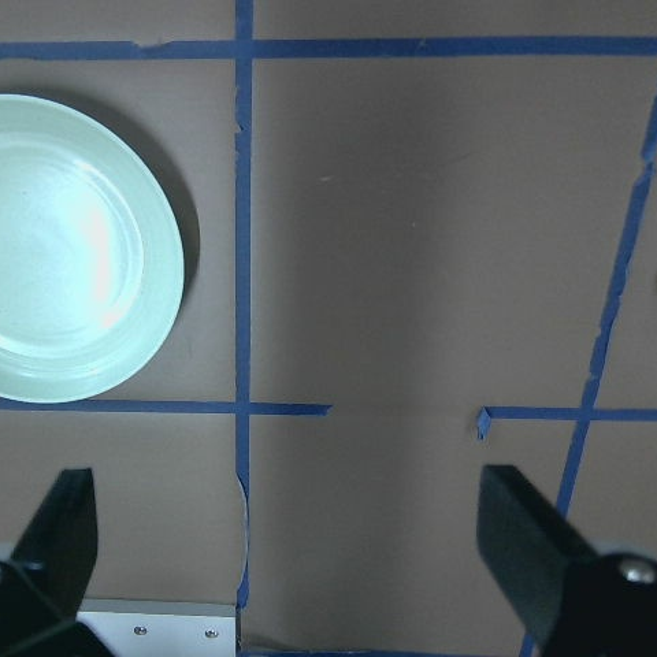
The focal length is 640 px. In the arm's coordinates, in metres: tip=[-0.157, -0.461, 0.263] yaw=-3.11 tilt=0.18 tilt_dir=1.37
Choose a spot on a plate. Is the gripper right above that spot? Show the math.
Plate: at (23, 236)
Going straight down, the gripper lands at: (282, 231)
Error right in the image ≈ -0.165 m
Error up in the image ≈ 0.001 m
Image right, in the arm's axes = (cos(yaw), sin(yaw)) = (cos(-3.11), sin(-3.11)) = (-1.000, -0.032)
Image up, in the arm's axes = (-sin(yaw), cos(yaw)) = (0.032, -1.000)
Move = error right * image right + error up * image up = -0.165 * (-1.000, -0.032) + 0.001 * (0.032, -1.000) = (0.165, 0.004) m
Goal = tip + move = (-0.157, -0.461) + (0.165, 0.004) = (0.008, -0.457) m
Distance to move = sqrt(0.165^2 + 0.004^2) = 0.165 m
Lined up (within 0.02 m)? 0.165 >= 0.02, so no
